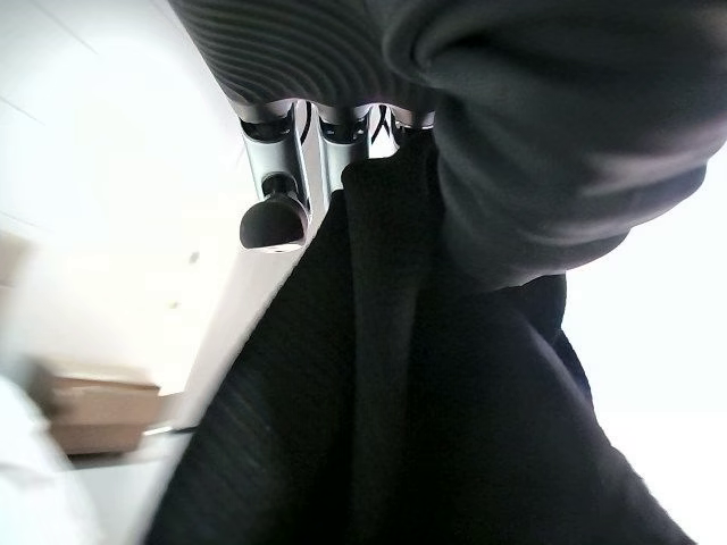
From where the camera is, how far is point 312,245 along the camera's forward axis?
0.246 feet

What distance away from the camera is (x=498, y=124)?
57 mm

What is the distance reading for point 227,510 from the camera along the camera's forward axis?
0.154 ft

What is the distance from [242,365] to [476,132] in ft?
0.182

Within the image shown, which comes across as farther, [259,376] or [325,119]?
[325,119]

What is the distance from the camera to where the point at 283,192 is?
136 millimetres

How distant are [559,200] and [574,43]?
0.023m

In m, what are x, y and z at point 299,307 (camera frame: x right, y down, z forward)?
(-0.014, 0.003, 0.066)

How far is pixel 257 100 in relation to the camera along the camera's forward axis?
0.088 m

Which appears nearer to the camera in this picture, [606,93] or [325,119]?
[606,93]

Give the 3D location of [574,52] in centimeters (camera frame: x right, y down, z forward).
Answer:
(2.5, -3.0, 4.5)

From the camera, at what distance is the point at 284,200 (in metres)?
0.135

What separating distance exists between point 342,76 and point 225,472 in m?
0.074

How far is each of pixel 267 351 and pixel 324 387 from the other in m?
0.011

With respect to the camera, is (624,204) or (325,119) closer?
(624,204)

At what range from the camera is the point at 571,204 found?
61 mm

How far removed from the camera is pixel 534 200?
61 mm

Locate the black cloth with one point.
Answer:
[454,375]
